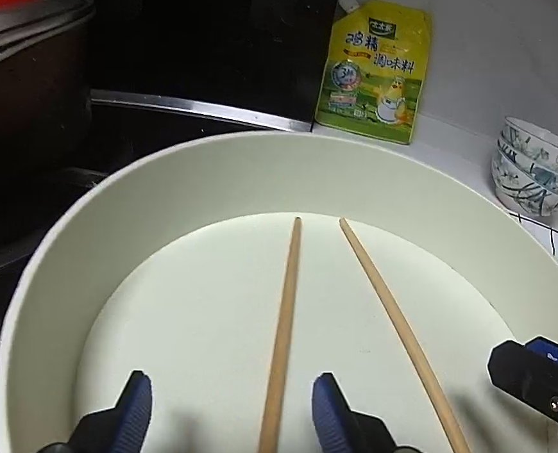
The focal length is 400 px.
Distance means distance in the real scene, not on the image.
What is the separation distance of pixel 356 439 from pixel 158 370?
112 millimetres

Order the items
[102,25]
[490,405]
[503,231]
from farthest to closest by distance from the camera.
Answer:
1. [102,25]
2. [503,231]
3. [490,405]

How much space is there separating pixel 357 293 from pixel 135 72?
1.256ft

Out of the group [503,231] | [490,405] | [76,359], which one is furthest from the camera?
[503,231]

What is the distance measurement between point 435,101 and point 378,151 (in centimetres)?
29.2

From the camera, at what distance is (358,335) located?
20.3cm

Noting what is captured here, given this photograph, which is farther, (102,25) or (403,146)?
(403,146)

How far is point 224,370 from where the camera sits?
6.78 inches

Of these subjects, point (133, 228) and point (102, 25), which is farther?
point (102, 25)

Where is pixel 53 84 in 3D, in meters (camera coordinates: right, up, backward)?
(-0.119, 0.082, -0.180)

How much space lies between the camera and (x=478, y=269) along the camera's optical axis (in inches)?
9.81

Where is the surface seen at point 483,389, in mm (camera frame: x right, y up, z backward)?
(121, -88, -190)

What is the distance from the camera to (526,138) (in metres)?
0.364

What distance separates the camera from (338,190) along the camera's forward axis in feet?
0.879

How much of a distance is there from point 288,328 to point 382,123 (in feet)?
1.150

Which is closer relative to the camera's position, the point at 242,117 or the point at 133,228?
the point at 133,228

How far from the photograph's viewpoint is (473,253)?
25.0cm

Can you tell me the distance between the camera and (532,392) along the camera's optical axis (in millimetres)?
110

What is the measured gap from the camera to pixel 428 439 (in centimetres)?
16.1

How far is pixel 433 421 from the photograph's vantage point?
6.64 inches

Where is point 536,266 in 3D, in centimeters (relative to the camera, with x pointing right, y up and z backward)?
(16.7, -1.9, -21.3)

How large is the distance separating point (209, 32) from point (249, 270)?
0.307 meters

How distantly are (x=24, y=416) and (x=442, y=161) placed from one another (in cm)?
50.3
